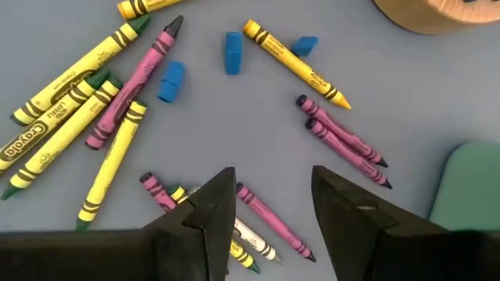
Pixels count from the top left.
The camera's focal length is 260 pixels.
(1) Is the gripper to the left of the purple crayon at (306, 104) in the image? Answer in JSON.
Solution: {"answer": true}
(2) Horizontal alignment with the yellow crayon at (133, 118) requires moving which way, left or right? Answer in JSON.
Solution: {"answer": "left"}
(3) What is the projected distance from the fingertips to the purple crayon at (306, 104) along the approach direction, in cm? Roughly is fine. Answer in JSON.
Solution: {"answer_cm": 7}
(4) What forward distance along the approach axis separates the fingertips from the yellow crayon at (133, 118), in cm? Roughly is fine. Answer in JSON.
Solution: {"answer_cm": 4}
